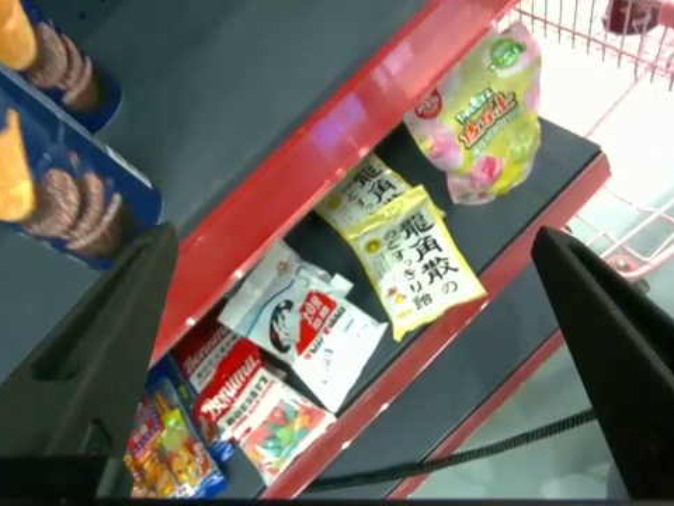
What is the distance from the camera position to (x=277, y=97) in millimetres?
270

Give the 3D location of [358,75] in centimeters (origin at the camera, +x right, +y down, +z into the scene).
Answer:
(1.2, -9.9, 26.2)

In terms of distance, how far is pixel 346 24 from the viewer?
0.275 meters

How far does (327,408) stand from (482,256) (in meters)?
0.290

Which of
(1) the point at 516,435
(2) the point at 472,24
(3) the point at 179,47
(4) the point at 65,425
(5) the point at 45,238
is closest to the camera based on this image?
(4) the point at 65,425

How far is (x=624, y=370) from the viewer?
0.092 m

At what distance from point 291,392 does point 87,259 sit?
16.35 inches

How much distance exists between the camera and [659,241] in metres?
1.023

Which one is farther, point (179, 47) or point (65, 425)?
point (179, 47)

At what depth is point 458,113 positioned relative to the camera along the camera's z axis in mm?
551

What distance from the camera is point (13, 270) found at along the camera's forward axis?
1.019 feet

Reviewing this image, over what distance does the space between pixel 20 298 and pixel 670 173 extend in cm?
126.8

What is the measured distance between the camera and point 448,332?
625 millimetres

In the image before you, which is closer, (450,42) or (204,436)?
(450,42)

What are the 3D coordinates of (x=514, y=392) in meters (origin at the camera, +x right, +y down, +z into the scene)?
(0.380, 0.301, 1.001)

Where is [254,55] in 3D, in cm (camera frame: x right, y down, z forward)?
(-5.4, -12.8, 30.1)

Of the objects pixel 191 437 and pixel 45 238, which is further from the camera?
pixel 191 437

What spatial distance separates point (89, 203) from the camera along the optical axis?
231 mm

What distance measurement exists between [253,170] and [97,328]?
0.180 meters

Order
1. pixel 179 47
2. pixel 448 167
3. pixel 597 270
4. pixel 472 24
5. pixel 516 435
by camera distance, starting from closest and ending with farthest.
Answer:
1. pixel 597 270
2. pixel 472 24
3. pixel 179 47
4. pixel 448 167
5. pixel 516 435

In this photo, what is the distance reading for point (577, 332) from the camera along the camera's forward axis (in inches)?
4.30

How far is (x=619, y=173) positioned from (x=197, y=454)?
1.099 metres

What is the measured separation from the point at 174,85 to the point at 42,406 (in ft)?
0.985
